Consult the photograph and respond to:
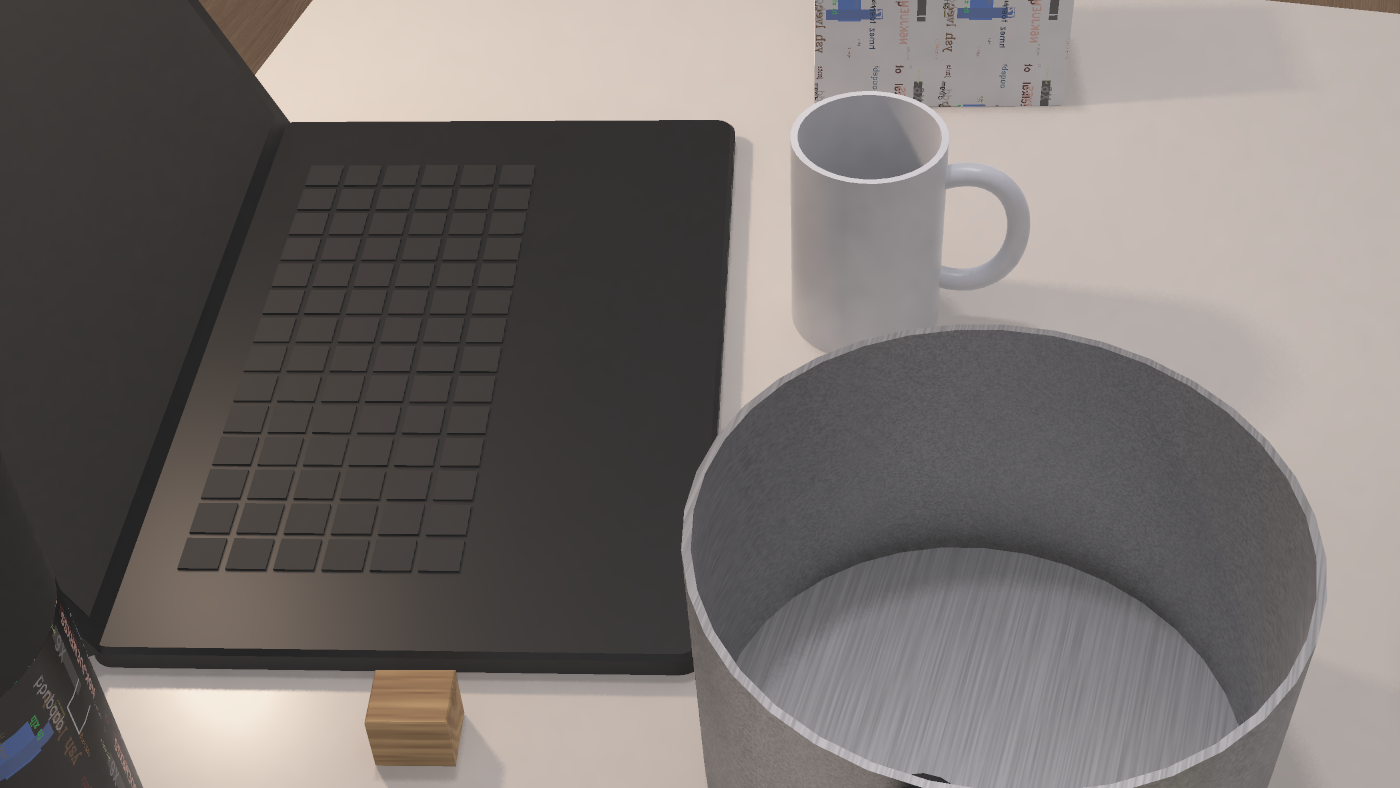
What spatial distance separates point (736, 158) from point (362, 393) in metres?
0.24

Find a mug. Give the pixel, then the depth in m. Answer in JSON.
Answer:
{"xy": [881, 224], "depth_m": 0.766}

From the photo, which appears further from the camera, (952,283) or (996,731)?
(952,283)

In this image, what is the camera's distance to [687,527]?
59.4 centimetres

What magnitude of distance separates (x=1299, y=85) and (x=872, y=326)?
1.009 ft

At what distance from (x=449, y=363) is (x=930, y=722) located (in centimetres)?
27.0

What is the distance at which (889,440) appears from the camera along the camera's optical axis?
27.09 inches

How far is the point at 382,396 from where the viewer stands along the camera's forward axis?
0.80 m

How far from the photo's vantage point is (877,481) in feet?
2.30

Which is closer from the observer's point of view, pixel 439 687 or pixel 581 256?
pixel 439 687

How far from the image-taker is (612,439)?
772 mm

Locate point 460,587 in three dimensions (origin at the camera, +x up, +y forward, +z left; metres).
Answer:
(-0.074, 0.716, 0.092)

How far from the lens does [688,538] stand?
0.59m

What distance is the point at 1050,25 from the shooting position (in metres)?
0.92

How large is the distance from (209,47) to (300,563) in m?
0.30

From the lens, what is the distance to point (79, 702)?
0.54 meters

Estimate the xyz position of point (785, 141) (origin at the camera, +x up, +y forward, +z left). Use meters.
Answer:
(0.127, 0.940, -0.043)
